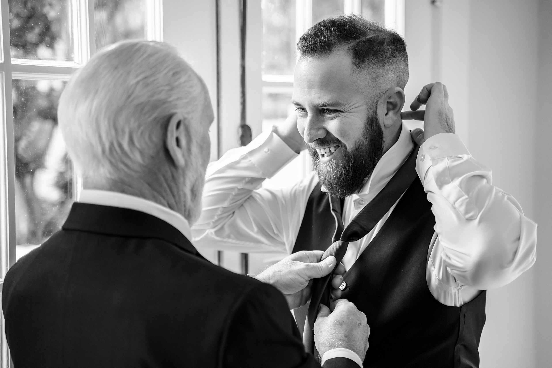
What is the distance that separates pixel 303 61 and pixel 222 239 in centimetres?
67

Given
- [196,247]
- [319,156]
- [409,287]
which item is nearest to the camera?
[409,287]

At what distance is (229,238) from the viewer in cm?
159

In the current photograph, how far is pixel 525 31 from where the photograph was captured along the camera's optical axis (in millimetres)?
2100

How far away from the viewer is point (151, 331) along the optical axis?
65 centimetres

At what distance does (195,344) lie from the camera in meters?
0.64

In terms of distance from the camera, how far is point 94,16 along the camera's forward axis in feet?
4.63

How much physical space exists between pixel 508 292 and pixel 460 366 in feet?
4.08

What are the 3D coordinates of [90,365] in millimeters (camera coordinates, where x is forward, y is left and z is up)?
(672, 266, -261)

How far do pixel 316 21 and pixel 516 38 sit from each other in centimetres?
97

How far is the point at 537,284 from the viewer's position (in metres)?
2.21

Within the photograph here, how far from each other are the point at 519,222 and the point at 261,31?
1068mm

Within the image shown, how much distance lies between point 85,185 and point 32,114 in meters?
0.74

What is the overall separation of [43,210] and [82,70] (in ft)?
2.68

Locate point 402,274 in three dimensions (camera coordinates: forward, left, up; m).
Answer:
(1.15, -0.31, -0.22)

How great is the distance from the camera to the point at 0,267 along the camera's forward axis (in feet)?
4.33

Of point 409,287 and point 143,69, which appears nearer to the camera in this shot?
point 143,69

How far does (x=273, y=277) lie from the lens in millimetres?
1121

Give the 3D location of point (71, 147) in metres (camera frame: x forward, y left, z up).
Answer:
(0.76, 0.33, 0.06)

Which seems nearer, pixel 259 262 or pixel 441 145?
pixel 441 145

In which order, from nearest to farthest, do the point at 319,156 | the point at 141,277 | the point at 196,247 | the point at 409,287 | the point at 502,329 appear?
the point at 141,277 → the point at 409,287 → the point at 319,156 → the point at 196,247 → the point at 502,329

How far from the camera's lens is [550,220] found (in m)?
2.15

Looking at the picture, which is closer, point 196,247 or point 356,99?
point 356,99
